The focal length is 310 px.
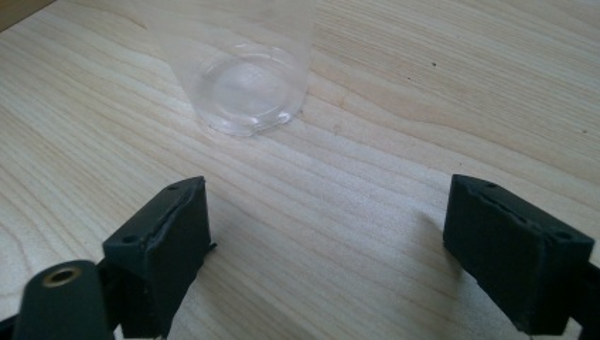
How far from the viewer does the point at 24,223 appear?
0.105 m

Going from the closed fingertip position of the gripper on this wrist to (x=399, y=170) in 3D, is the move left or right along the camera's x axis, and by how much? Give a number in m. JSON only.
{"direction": "right", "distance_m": 0.029}

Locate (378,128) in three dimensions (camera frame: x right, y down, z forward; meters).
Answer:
(0.032, -0.017, 0.124)

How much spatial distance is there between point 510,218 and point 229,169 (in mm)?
87

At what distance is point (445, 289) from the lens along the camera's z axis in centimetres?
9.5

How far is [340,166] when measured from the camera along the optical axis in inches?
4.56

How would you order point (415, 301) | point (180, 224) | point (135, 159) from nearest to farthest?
point (180, 224) < point (415, 301) < point (135, 159)

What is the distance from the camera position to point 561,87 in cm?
13.5

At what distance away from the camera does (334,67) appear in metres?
0.141

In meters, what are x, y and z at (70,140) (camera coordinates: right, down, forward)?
(-0.091, -0.011, 0.121)

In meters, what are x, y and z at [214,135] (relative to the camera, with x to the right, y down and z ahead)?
(-0.034, -0.014, 0.123)

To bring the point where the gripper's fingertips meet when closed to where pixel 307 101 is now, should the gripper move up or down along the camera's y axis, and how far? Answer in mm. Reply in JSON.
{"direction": "up", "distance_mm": 36}

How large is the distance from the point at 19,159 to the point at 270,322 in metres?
0.114

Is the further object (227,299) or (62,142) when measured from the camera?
(62,142)

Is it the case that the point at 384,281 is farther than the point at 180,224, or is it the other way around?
the point at 384,281

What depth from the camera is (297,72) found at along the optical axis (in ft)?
0.437

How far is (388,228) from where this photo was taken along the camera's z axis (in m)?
0.104

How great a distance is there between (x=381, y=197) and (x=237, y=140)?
0.059 meters

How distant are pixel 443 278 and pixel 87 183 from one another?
128 mm

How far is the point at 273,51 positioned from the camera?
133mm

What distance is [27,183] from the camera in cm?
11.2

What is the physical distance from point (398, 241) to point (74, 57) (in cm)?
16.5

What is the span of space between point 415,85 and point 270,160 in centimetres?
7.3

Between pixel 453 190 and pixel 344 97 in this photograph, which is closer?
pixel 453 190

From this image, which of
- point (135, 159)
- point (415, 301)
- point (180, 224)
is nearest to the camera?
point (180, 224)

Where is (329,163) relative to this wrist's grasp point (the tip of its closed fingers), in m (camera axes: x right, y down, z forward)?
(0.002, -0.009, 0.004)

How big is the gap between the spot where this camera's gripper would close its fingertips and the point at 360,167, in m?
0.016
